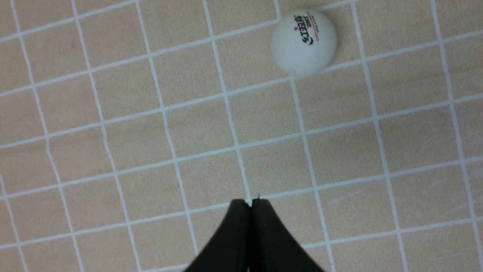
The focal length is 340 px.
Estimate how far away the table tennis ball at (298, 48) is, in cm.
19.5
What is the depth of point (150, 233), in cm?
25.7
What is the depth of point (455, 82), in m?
0.219
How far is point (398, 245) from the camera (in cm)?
23.3
